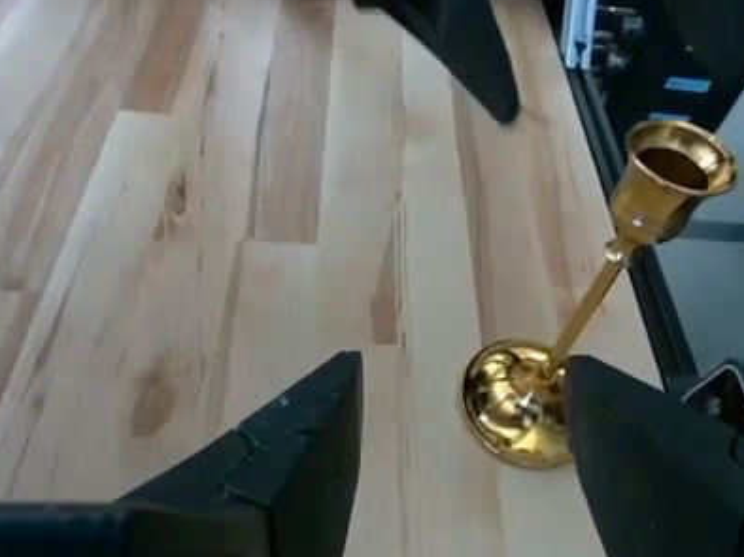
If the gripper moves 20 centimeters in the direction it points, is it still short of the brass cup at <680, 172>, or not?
no
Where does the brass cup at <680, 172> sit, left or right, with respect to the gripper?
right
